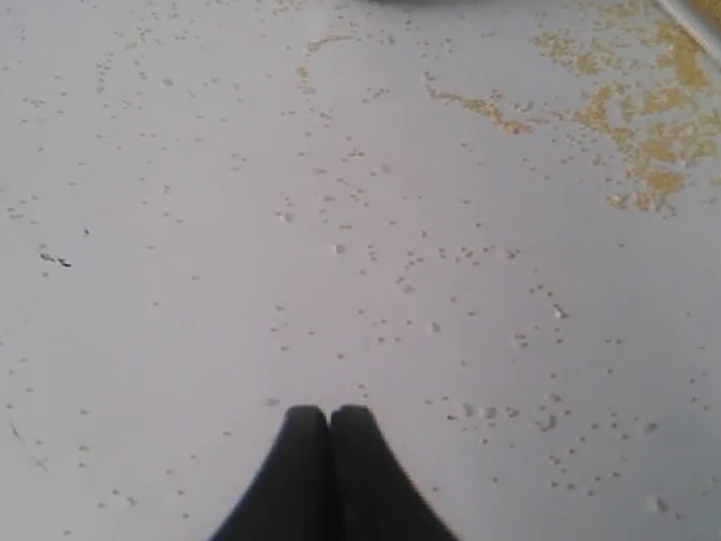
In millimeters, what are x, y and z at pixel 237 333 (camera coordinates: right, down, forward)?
(-47, 24, 291)

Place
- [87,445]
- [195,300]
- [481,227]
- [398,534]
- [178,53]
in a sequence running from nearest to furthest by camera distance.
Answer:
1. [398,534]
2. [87,445]
3. [195,300]
4. [481,227]
5. [178,53]

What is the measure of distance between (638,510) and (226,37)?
0.862 feet

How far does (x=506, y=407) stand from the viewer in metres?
0.284

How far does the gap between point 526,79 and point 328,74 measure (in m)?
0.090

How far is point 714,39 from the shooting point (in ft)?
1.164

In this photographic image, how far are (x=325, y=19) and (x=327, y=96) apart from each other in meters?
0.046

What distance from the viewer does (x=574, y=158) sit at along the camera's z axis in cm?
33.3

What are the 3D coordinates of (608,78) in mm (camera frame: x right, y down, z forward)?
(112, -87, 352)

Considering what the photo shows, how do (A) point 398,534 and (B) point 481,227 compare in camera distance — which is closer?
(A) point 398,534

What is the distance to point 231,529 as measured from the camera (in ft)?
0.269

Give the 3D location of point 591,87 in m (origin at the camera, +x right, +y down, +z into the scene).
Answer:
(0.103, -0.082, 0.350)

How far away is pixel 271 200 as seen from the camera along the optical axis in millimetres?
318

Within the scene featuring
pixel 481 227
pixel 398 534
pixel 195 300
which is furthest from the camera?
pixel 481 227

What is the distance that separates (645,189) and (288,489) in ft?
0.905

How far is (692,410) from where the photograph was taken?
28.6cm

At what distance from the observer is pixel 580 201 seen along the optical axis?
0.323m

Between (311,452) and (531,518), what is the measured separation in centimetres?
19.0

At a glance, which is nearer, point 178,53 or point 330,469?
point 330,469

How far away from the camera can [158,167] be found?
1.057 feet

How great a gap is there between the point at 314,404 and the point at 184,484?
0.176 ft

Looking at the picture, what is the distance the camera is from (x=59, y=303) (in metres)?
0.293
